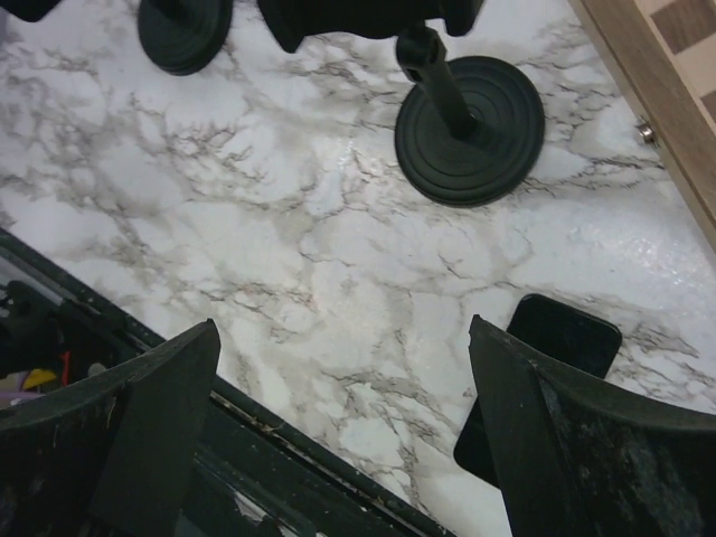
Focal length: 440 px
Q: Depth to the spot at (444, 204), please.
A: 338 millimetres.
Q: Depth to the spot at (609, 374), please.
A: 304 millimetres.
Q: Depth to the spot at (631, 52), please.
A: 275 millimetres.
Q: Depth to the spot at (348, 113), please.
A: 375 millimetres.
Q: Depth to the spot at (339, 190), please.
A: 380 millimetres.
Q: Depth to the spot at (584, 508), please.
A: 72 millimetres.
